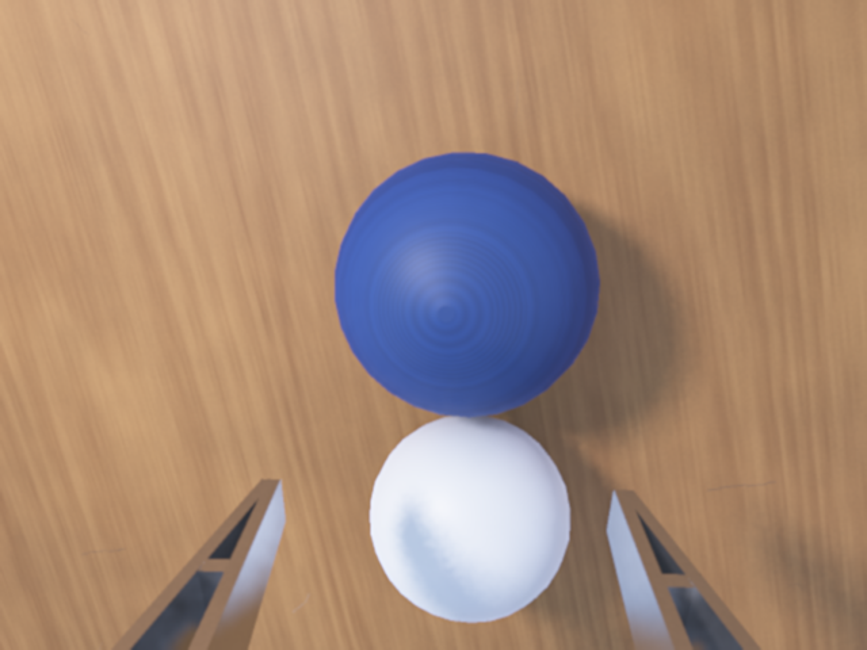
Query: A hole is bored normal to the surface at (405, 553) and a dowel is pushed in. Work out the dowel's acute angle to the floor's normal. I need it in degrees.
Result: 28
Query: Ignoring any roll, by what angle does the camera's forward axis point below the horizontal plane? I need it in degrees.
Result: 73
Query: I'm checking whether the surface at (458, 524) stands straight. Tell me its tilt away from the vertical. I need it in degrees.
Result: 67
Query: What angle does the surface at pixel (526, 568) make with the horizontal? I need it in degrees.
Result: 37
